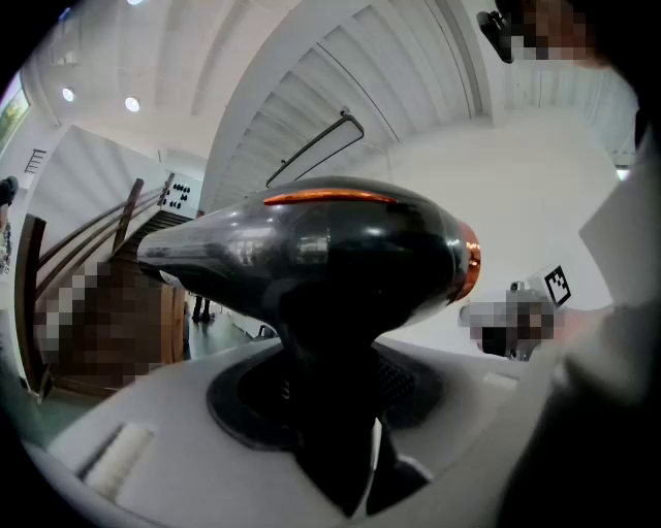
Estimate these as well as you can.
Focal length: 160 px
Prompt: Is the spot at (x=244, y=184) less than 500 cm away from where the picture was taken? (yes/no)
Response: Yes

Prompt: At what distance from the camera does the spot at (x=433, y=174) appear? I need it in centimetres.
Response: 103.3 cm

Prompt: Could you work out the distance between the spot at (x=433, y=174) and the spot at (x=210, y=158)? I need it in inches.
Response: 85.2 in

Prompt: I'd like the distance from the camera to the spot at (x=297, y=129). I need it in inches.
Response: 48.7 in

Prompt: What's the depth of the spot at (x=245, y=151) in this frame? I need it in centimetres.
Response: 147.7 cm

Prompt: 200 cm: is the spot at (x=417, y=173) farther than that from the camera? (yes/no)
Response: No

